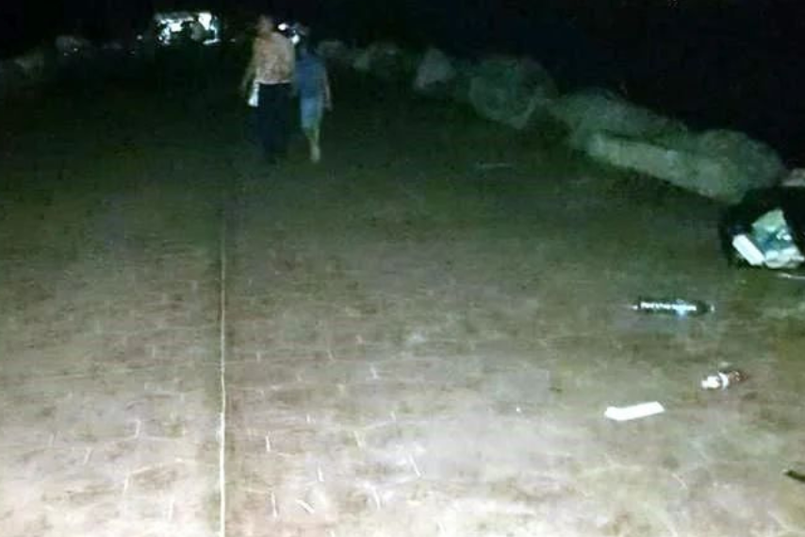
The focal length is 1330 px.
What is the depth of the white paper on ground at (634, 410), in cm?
696.5
